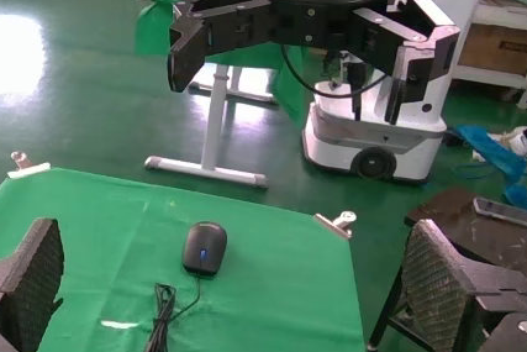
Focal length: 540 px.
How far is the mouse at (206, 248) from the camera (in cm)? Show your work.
Actual span ≈ 5.6 cm
Edges: (185, 243), (223, 253)
Apparent span = √((223 - 185)² + (253 - 243)²) = 39 px
Distance = focal length · actual span / apparent span = 540 · 5.6 / 39 = 77.5 cm
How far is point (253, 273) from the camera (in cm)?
76.6
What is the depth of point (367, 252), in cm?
208.4
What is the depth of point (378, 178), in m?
2.535
